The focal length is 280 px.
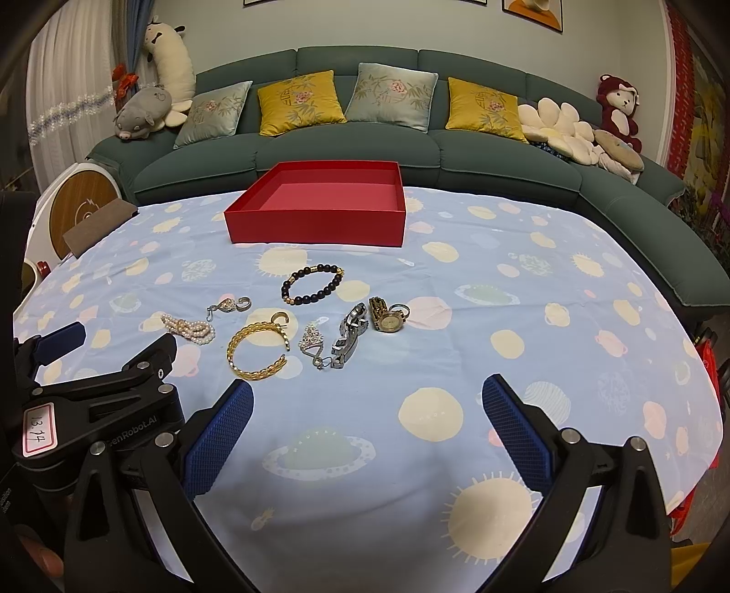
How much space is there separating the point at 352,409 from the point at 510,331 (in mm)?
168

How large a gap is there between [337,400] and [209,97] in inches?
68.16

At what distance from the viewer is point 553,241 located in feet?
1.271

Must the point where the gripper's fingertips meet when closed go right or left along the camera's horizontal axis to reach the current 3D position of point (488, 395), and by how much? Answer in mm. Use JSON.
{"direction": "right", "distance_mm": 50}

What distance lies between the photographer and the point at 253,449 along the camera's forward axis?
16.4 cm

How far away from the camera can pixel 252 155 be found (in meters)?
0.945

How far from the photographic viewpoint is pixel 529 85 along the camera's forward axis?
1.155 metres

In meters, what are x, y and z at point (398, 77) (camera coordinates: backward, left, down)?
(-1.083, -0.168, -1.091)

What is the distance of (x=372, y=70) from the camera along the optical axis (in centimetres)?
111.4

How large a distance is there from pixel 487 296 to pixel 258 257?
0.278 meters

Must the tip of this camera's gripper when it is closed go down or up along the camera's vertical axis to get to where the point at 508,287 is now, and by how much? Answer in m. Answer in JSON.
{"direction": "up", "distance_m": 0.047}

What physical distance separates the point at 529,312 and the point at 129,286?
0.515 meters

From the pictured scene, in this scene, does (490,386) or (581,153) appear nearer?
(490,386)

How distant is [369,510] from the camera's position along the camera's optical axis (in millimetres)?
136

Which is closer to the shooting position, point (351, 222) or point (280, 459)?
point (280, 459)

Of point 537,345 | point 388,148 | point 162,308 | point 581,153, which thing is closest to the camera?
point 537,345

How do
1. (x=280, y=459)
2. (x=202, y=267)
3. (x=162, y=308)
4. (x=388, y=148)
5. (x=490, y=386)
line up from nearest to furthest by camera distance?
(x=490, y=386) < (x=280, y=459) < (x=162, y=308) < (x=202, y=267) < (x=388, y=148)

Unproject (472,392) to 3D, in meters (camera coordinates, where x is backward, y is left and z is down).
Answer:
(-0.201, -0.084, 0.076)

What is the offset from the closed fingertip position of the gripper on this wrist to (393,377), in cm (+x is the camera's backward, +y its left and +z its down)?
(-8.5, -2.1, 2.8)

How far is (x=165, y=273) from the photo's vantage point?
0.316m

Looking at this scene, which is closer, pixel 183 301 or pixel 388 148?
pixel 183 301

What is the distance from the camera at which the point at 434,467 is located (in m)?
0.158

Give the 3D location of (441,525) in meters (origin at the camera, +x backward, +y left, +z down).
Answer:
(-0.126, -0.047, 0.142)

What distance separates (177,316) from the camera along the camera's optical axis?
0.846 feet

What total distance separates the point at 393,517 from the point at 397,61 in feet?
5.952

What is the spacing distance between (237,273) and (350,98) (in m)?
1.341

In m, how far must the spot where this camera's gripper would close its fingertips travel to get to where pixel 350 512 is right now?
0.097
